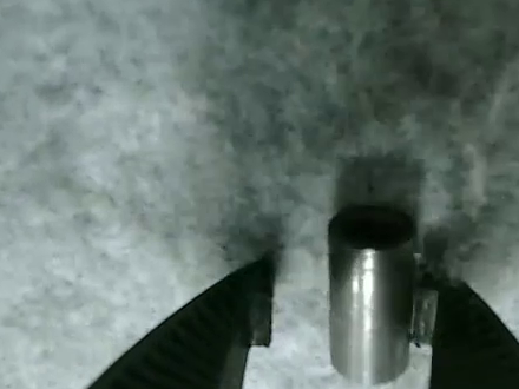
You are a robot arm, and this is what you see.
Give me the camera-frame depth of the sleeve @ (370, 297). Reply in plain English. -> 0.106 m, roughly.
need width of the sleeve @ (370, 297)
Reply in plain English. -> About 0.018 m.
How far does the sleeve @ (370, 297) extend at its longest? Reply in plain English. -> Roughly 0.038 m at its longest.
